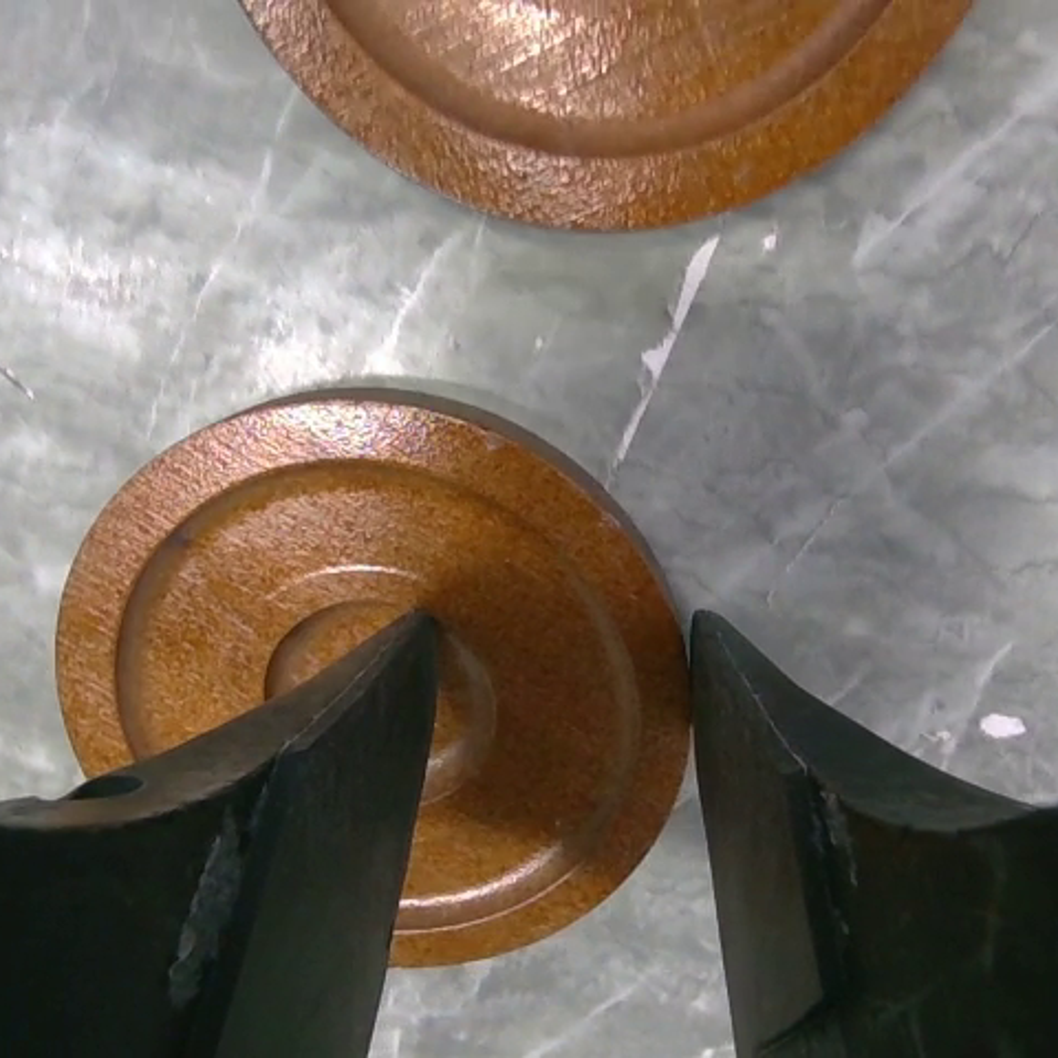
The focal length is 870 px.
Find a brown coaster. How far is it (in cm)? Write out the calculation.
Position in the image: (307, 519)
Edges: (122, 490), (661, 821)
Size in the image = √((661 − 122)² + (821 − 490)²) = 633 px
Actual size ≈ 11.0 cm
Distance from the camera = focal length × actual size / size in the image = 870 × 11.0 / 633 = 15.1 cm
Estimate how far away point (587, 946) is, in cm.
17.7
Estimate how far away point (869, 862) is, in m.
0.050
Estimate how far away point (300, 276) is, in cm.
13.7
